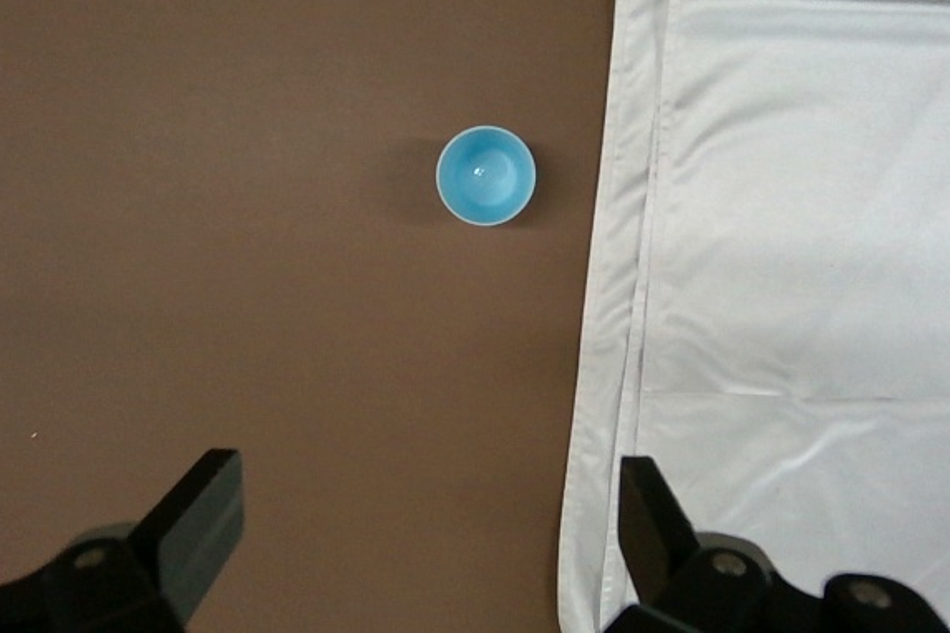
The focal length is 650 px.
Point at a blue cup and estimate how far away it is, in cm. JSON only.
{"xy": [488, 176], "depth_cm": 57.3}
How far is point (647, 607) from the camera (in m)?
0.089
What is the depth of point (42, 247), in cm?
59.9
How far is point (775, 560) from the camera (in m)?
0.593
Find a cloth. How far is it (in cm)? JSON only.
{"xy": [790, 322], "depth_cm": 57.6}
